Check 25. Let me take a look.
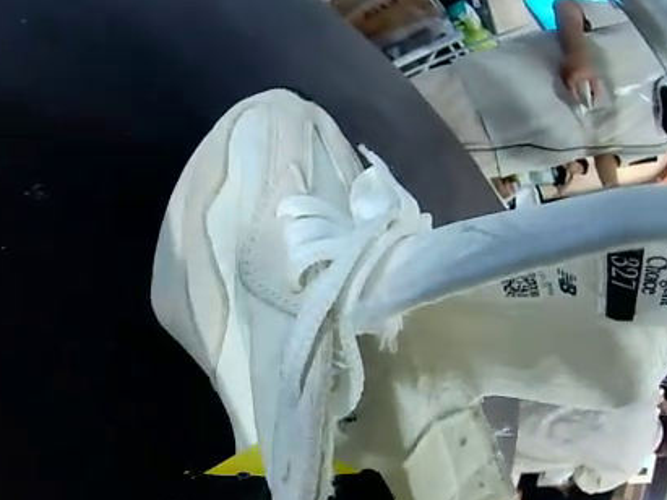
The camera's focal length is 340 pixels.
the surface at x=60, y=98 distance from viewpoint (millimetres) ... 116
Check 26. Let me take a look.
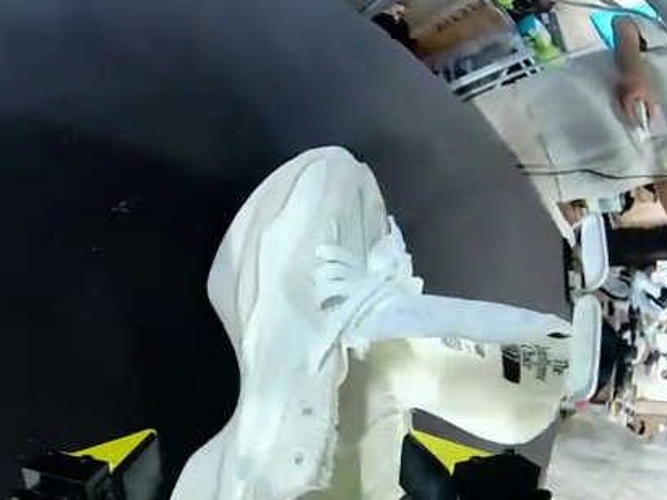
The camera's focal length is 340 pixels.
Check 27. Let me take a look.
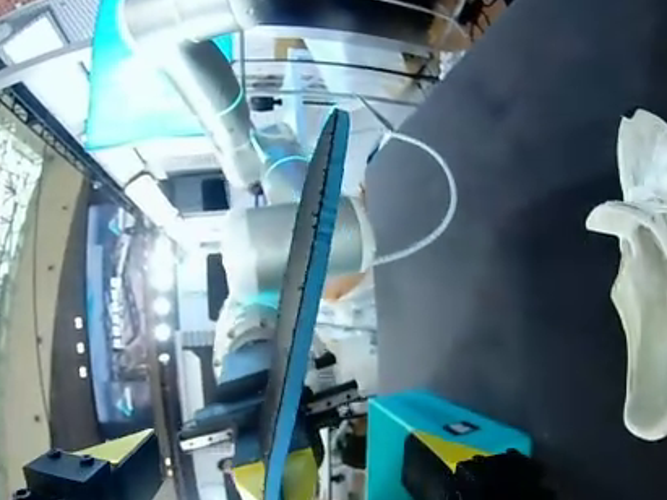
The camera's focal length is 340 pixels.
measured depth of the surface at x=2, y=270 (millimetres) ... 3750
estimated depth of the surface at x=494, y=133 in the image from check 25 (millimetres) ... 800
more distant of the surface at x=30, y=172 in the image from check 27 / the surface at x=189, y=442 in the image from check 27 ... surface at x=30, y=172 in the image from check 27
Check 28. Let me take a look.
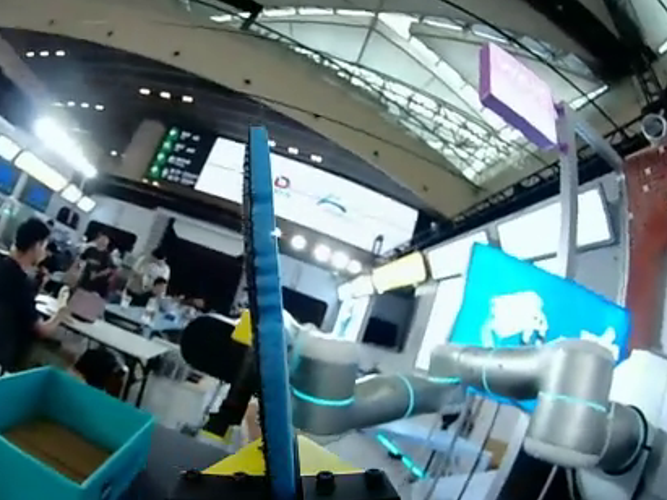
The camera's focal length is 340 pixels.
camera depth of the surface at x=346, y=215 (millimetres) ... 7284
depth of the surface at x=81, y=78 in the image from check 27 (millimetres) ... 2517
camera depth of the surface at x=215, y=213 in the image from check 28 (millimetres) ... 7229
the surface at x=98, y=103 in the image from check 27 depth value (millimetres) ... 1117
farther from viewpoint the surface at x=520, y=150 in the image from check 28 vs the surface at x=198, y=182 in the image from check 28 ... surface at x=198, y=182 in the image from check 28
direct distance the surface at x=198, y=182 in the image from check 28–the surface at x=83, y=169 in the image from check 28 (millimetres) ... 2923
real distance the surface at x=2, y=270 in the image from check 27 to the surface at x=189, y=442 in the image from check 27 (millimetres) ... 6432
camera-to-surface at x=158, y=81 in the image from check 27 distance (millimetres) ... 1203
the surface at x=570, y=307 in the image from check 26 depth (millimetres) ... 693
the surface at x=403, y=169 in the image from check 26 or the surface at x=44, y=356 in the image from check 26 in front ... surface at x=44, y=356 in the image from check 26
